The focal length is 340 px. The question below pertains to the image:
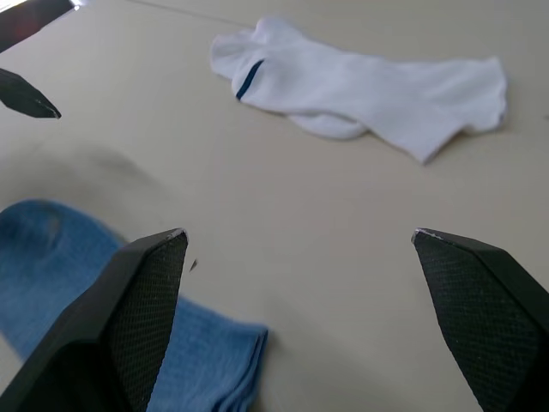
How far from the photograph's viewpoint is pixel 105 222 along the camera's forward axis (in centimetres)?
22.9

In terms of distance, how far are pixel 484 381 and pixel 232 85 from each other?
0.904 ft

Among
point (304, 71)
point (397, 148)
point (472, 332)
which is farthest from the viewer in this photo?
point (304, 71)

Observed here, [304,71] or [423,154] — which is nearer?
[423,154]

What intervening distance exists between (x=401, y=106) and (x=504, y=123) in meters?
0.059

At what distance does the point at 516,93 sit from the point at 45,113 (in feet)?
1.004

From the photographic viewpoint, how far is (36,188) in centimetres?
27.1

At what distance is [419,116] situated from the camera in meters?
0.210

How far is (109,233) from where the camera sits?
0.216 meters

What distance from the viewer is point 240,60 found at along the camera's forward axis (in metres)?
0.308

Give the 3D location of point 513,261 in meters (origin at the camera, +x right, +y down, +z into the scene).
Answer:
(0.051, 0.012, 0.071)

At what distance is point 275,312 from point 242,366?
27 millimetres

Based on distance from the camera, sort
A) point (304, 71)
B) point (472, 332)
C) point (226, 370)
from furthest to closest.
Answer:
point (304, 71) → point (226, 370) → point (472, 332)

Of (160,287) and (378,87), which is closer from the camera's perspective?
(160,287)

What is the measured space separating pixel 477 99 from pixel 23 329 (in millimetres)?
307

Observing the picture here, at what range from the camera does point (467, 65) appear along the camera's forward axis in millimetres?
225

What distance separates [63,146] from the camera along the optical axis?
30.2 centimetres

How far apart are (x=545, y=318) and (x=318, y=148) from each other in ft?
0.559

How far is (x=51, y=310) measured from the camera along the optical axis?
19.8 cm

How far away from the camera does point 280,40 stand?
1.021 feet

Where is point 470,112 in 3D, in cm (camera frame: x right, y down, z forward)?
(11.9, -5.6, 20.0)

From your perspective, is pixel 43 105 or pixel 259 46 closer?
pixel 43 105

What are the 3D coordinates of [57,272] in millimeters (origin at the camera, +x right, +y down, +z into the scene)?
(-139, 44, 213)
